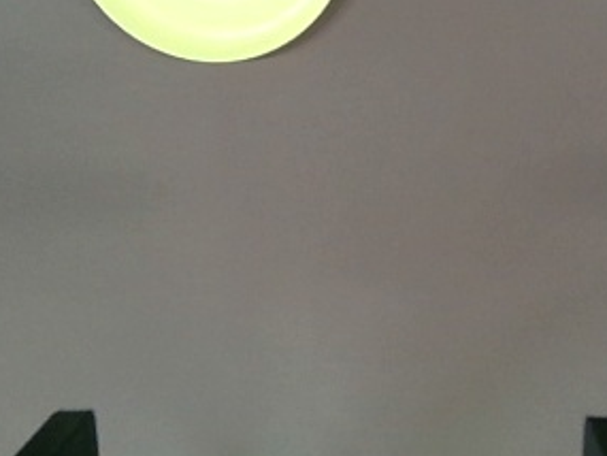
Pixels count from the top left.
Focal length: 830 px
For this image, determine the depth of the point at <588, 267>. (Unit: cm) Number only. 60.2
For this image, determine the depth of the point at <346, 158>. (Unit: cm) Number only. 59.1
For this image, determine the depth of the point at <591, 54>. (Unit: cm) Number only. 53.1
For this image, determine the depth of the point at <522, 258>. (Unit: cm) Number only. 60.6
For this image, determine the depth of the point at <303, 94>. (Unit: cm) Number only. 57.4
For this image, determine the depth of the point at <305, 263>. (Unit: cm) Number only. 63.3
